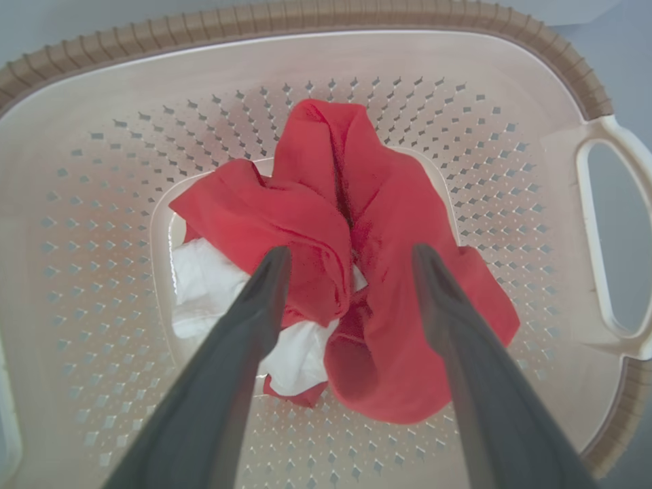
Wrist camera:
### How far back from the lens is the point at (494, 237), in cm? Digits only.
26.2

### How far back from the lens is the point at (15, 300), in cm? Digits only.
15.3

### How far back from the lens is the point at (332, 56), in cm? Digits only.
15.4

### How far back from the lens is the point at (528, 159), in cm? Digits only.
20.6

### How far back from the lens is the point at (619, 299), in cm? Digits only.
29.2

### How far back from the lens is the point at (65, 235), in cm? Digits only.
18.0

